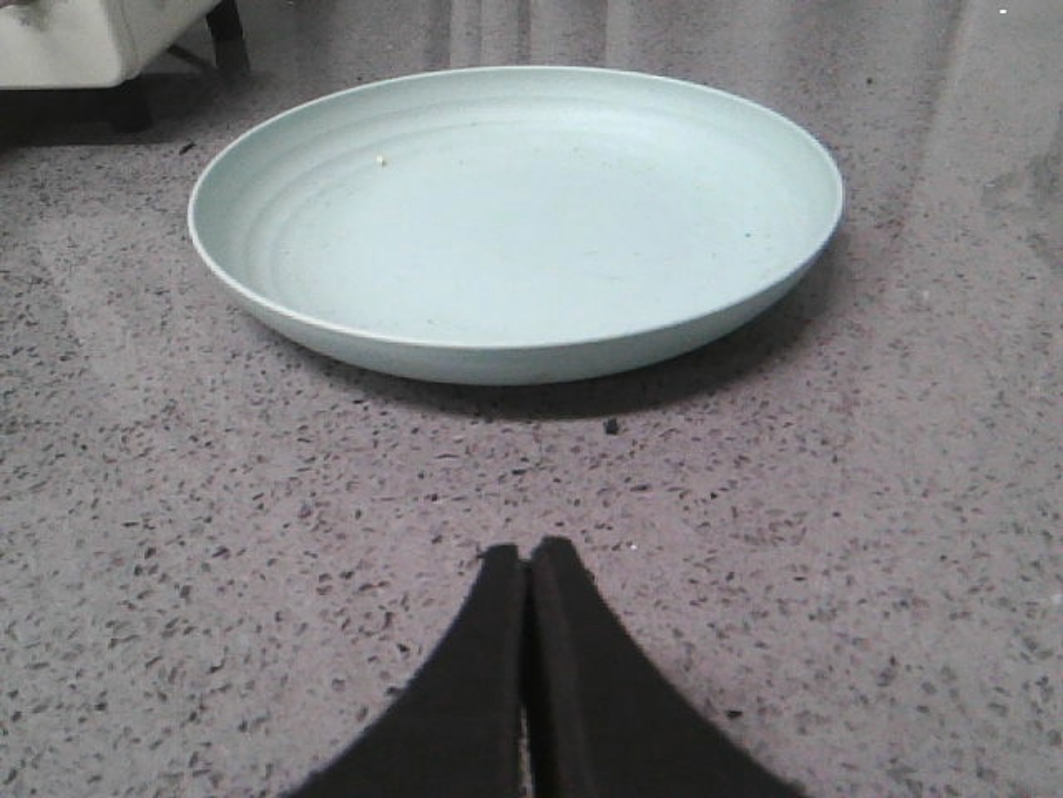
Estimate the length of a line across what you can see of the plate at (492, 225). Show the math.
Real size ≈ 18.1 cm
Edges: (190, 225), (836, 225)
Size in pixels = 836 − 190 = 646 px
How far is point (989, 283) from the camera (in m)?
0.249
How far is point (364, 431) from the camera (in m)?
0.202
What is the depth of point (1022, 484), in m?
0.183
